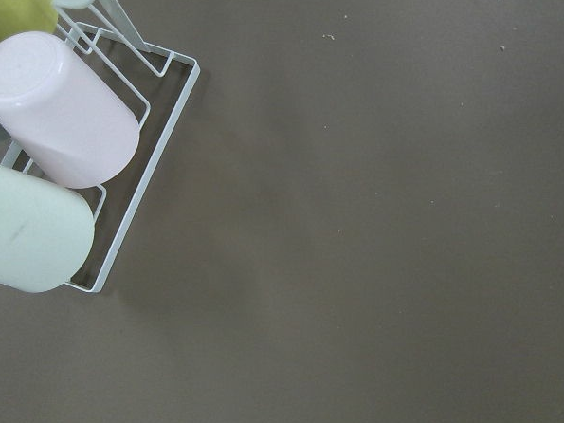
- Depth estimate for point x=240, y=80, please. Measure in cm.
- 41.9 centimeters
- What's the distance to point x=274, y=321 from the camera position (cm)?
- 37.1 centimeters
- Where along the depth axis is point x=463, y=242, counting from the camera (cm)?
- 37.5 centimeters
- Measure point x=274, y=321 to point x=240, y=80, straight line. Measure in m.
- 0.224 meters
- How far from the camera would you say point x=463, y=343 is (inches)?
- 14.1 inches
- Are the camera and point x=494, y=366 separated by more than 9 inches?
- Yes
